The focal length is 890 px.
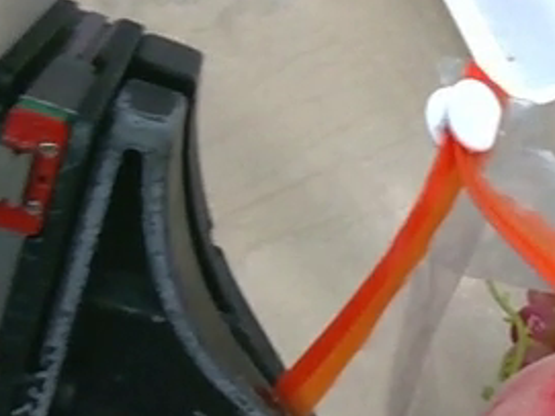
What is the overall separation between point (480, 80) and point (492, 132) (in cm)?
1.1

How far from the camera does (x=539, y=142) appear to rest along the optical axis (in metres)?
0.374

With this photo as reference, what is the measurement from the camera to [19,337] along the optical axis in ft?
0.521

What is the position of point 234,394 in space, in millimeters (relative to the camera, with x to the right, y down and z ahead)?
(-8, 37, 184)

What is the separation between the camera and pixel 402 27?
467mm

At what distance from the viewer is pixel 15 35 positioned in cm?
16.0

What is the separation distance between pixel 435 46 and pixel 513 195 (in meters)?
0.284

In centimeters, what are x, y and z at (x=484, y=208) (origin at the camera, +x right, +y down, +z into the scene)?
(4.3, 0.0, 18.3)

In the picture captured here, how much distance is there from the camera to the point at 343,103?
0.463 m

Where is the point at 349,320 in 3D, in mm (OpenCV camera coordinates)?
(16, 25, 198)

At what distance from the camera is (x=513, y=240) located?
0.576ft

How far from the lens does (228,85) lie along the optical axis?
1.609 feet

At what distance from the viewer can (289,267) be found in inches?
17.35

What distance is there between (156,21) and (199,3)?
25mm

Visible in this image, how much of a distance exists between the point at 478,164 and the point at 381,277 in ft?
0.106

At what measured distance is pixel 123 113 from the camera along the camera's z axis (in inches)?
6.04
